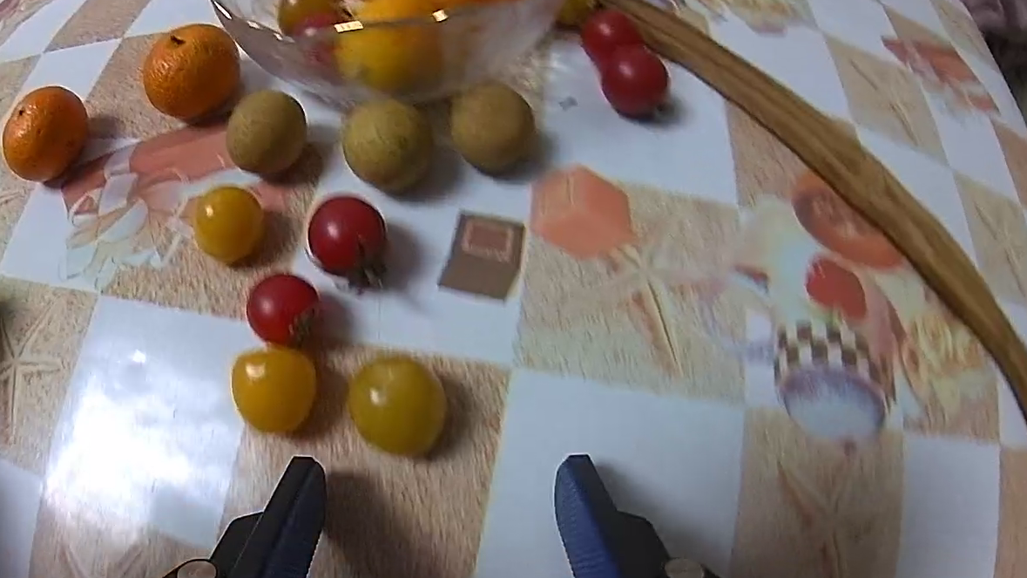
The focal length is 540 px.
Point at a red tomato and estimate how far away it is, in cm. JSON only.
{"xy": [284, 303], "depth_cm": 12.7}
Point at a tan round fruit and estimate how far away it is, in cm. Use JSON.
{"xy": [265, 139], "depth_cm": 14.3}
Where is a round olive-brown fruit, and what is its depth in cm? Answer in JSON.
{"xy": [492, 123], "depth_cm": 13.8}
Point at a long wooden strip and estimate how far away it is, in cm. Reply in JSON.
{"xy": [850, 170], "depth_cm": 14.1}
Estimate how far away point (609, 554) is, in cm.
8.0
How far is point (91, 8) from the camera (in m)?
0.21
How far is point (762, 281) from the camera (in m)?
0.14
